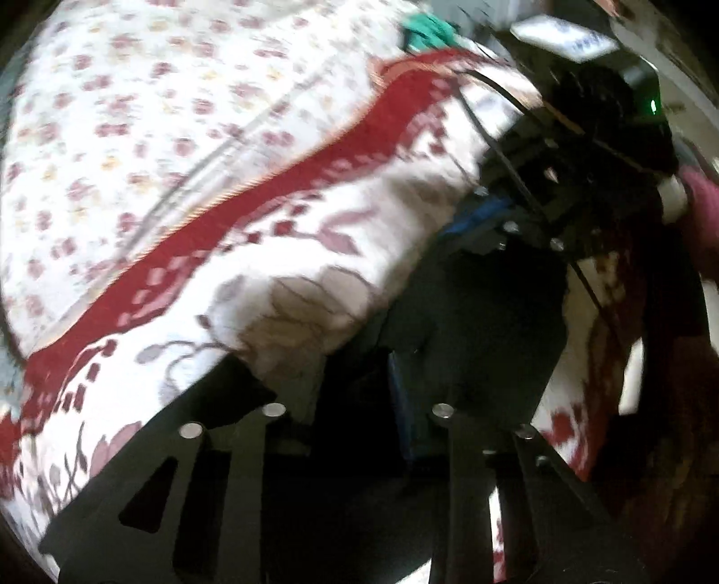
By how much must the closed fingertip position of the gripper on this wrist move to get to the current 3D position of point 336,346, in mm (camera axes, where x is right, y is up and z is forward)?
(-12, 2, 39)

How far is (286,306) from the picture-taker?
0.618 feet

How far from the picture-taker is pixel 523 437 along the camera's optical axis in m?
0.063

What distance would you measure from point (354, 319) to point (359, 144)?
31.3cm

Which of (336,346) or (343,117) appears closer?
(336,346)

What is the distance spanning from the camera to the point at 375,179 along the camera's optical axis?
0.300 m

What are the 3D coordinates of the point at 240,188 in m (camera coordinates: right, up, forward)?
(-0.157, 0.143, 0.334)

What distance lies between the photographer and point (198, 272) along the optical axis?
0.734ft

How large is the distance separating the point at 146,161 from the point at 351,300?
0.302 metres

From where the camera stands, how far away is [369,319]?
182 mm

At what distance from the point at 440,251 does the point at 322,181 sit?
211 millimetres

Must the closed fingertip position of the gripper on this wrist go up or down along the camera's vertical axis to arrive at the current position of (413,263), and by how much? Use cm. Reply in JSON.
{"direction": "up", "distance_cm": 5.8}

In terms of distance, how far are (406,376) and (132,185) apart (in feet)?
1.157

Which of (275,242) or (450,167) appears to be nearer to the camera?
(275,242)

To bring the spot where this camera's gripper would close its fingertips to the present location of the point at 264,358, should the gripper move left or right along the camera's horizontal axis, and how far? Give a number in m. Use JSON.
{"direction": "left", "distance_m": 0.058}

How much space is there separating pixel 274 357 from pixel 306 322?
3.2cm

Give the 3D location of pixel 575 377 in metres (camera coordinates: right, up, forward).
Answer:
(0.171, -0.065, 0.158)

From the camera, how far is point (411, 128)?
0.367 metres

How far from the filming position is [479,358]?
0.440ft

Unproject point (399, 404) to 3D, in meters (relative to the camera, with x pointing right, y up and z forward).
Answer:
(0.014, -0.036, 0.085)

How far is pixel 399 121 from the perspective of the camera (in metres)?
0.374

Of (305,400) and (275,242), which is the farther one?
(275,242)

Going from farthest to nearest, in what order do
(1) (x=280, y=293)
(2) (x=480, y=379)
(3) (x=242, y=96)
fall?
1. (3) (x=242, y=96)
2. (1) (x=280, y=293)
3. (2) (x=480, y=379)

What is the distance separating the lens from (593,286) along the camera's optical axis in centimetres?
20.8

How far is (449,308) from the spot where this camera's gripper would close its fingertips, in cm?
5.9

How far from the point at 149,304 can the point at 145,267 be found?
70 mm

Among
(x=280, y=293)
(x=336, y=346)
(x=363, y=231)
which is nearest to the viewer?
(x=336, y=346)
